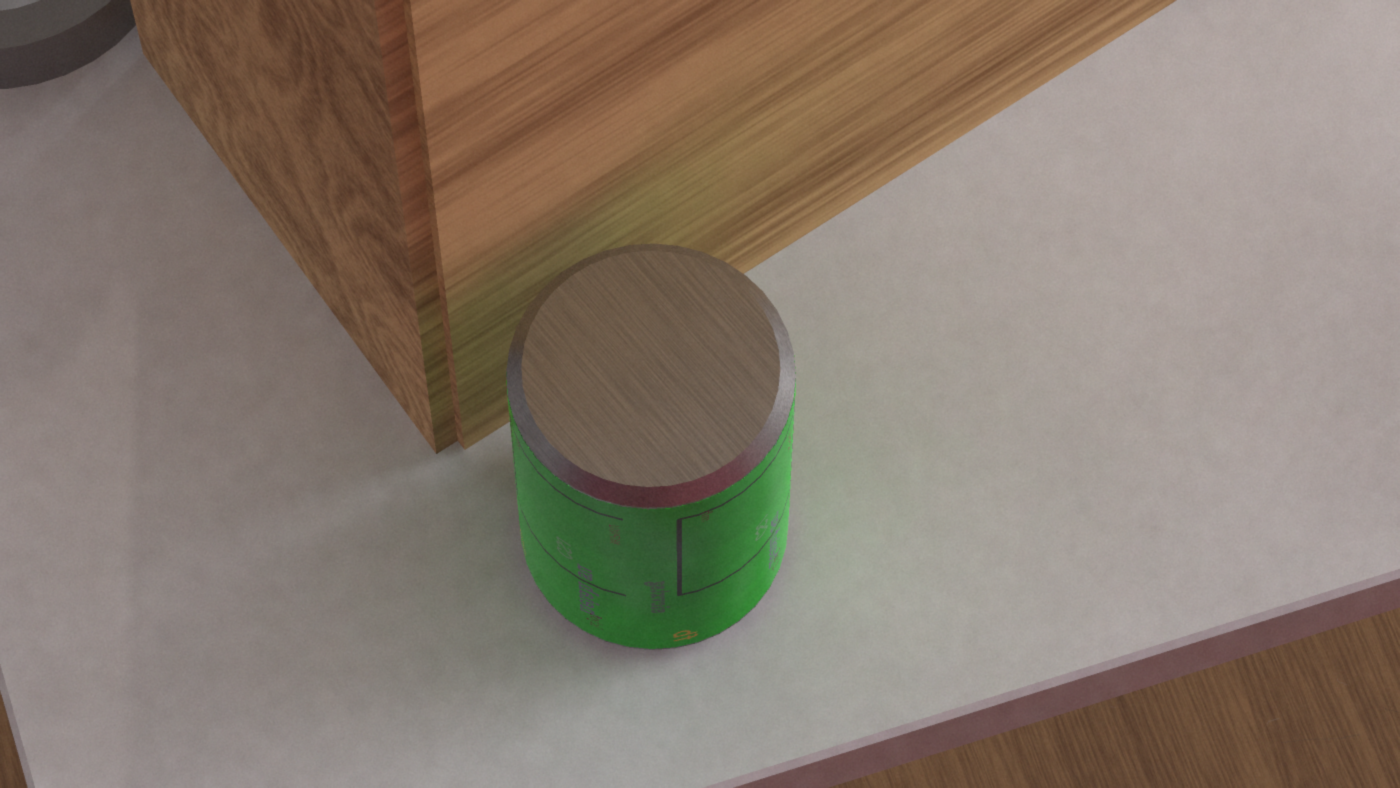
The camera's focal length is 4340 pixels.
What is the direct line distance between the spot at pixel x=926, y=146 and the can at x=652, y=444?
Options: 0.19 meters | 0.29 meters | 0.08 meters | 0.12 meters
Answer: 0.19 meters
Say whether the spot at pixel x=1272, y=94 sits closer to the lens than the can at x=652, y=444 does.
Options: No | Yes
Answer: No
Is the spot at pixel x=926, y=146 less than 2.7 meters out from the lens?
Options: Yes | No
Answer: Yes
